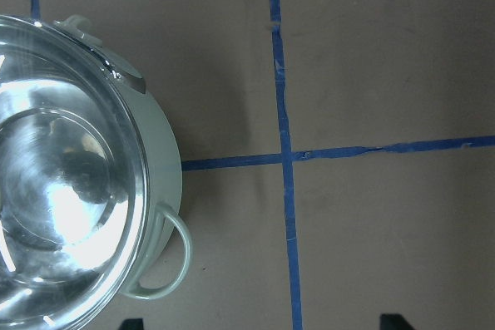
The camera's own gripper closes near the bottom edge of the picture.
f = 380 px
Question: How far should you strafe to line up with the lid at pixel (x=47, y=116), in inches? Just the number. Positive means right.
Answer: -6.9

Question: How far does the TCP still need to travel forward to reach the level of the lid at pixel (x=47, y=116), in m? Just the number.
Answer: 0.192

